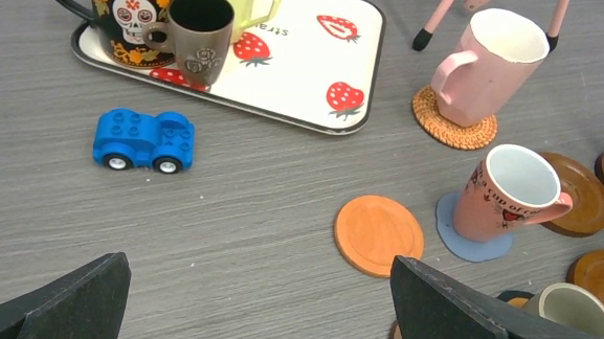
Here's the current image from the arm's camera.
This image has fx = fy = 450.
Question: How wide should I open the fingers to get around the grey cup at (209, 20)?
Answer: roughly 7.5 cm

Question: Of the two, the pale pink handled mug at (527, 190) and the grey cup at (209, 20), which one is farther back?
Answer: The grey cup is further away.

